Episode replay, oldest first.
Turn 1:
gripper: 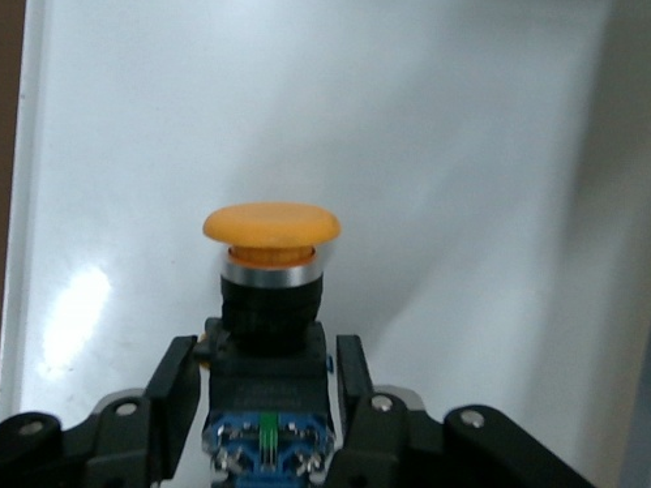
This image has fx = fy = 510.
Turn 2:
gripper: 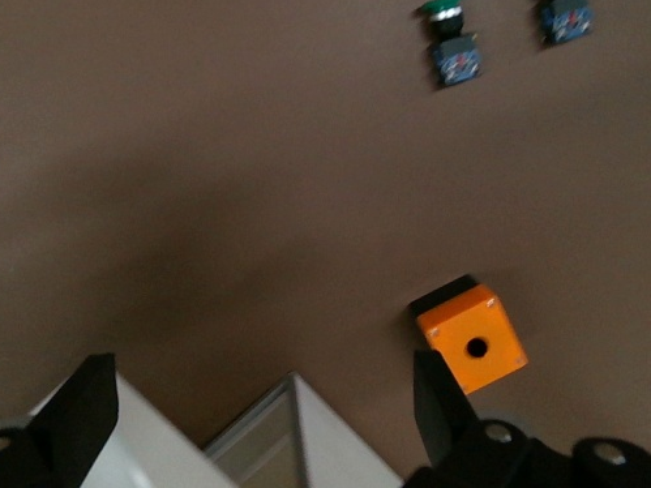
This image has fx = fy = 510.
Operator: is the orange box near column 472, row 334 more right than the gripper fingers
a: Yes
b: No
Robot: a
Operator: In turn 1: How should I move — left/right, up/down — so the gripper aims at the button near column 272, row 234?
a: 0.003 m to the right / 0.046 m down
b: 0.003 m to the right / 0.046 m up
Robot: b
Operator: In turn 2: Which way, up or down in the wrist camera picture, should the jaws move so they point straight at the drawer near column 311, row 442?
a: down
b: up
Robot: a
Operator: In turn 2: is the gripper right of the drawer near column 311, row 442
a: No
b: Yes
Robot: a
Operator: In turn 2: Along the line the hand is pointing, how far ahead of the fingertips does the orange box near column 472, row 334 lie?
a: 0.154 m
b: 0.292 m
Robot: b
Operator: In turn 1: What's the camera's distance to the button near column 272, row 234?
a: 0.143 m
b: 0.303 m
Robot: a
